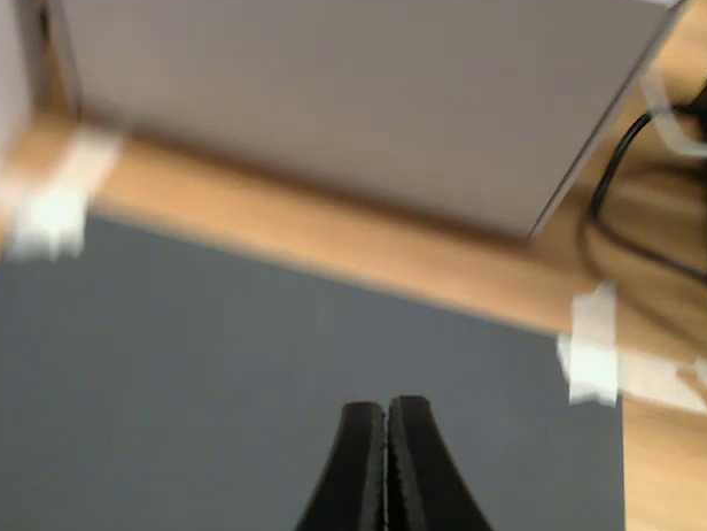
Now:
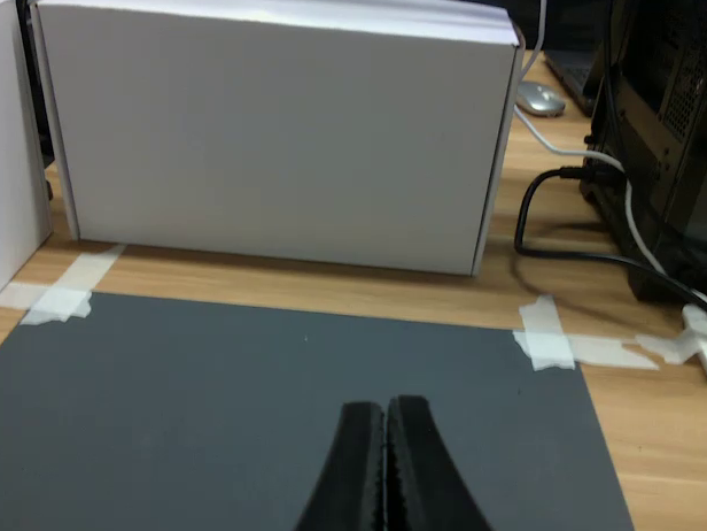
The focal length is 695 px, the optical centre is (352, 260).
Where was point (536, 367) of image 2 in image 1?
[572, 397]
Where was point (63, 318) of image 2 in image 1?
[53, 249]
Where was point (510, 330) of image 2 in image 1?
[554, 336]
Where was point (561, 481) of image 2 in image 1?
out of view
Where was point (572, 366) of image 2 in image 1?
[613, 400]
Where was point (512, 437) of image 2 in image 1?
[523, 492]
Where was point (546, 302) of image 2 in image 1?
[606, 295]
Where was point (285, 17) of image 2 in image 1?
out of view
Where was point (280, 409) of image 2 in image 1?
[276, 416]
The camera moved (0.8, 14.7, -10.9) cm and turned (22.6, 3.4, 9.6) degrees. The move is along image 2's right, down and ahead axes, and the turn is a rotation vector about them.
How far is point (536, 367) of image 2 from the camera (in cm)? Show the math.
Match in image 1: (572, 397)
Lens distortion: small
Corrected for the turn = (572, 397) rotated by (-22.6, -3.4, -9.6) degrees = (607, 672)
Parallax in y = 672 - 367 = 305 px
Pixels from centre = 672 - 260 = 412 px
Depth = (focal length × move down - pixels from centre × move ahead) / parallax = (695 × 14.7 - 412 × (-10.9)) / 305 = (10216.5 - (-4490.8)) / 305 = 14707.3 / 305 = 48.2 cm
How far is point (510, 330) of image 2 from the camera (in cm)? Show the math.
Match in image 1: (554, 336)
Lens distortion: small
Corrected for the turn = (554, 336) rotated by (-22.6, -3.4, -9.6) degrees = (567, 599)
Parallax in y = 599 - 330 = 269 px
Pixels from centre = 599 - 260 = 339 px
Depth = (focal length × move down - pixels from centre × move ahead) / parallax = (695 × 14.7 - 339 × (-10.9)) / 269 = (10216.5 - (-3695.1)) / 269 = 13911.6 / 269 = 51.7 cm
